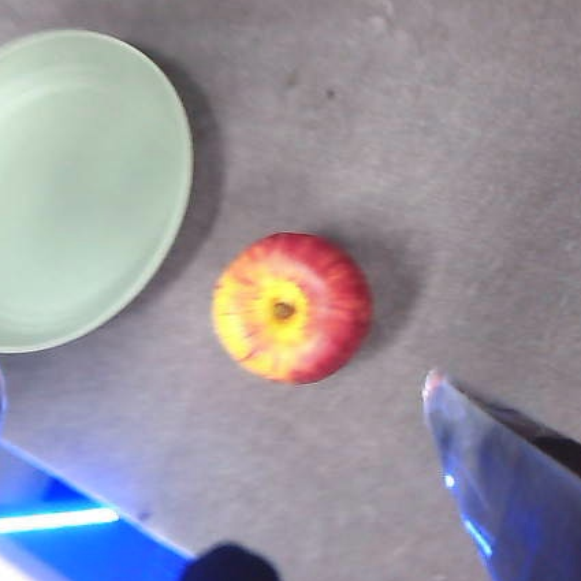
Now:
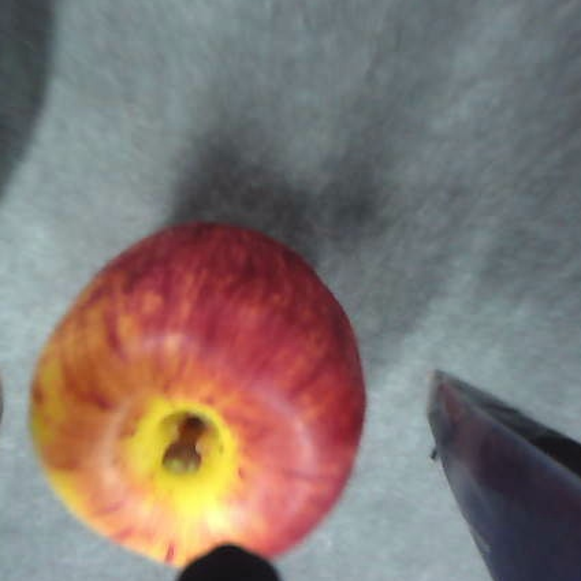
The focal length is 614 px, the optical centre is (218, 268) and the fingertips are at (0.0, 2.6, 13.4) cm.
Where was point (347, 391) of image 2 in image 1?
[353, 273]
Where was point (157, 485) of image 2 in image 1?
[270, 327]
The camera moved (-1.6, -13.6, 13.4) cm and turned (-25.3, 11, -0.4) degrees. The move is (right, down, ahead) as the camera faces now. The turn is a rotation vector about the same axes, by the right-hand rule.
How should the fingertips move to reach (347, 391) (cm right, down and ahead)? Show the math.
Match in image 1: (353, 273)
Lens distortion: small
Without the rotation = (353, 273) rotated by (25.3, -11, 0.4) degrees = (239, -13)
Shift in y = -13 - 391 = -404 px
Pixels from centre = -13 - 268 = -281 px
Depth = (focal length × move down - pixels from centre × move ahead) / shift = (614 × (-13.6) - (-281) × 13.4) / (-404) = (-8350.4 - (-3765.4)) / (-404) = -4585 / (-404) = 11.3 cm
Right of the camera = (x - centre x) × depth / focal length = (347 - 218) × 11.3 / 614 = 2.4 cm
Down from the camera = (y - centre y) × depth / focal length = (391 - 268) × 11.3 / 614 = 2.3 cm
From the fingertips = (right, down, depth) - fingertips = (2.4, 2.3, 11.3) - (0.0, 2.6, 13.4) = (2.4, -0.3, -2.1) cm
Is that point where the fingertips would close? maybe
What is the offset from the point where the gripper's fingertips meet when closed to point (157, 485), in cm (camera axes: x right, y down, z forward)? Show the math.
Match in image 1: (270, 327)
Lens distortion: small
Without the rotation = (270, 327) rotated by (25.3, -11, 0.4) degrees = (150, 46)
Shift in y = 46 - 485 = -439 px
Pixels from centre = 46 - 268 = -222 px
Depth = (focal length × move down - pixels from centre × move ahead) / shift = (614 × (-13.6) - (-222) × 13.4) / (-439) = (-8350.4 - (-2974.8)) / (-439) = -5375.6 / (-439) = 12.2 cm
Right of the camera = (x - centre x) × depth / focal length = (157 - 218) × 12.2 / 614 = -1.2 cm
Down from the camera = (y - centre y) × depth / focal length = (485 - 268) × 12.2 / 614 = 4.3 cm
From the fingertips = (right, down, depth) - fingertips = (-1.2, 4.3, 12.2) - (0.0, 2.6, 13.4) = (-1.2, 1.7, -1.2) cm
Is that point where the fingertips would close? maybe
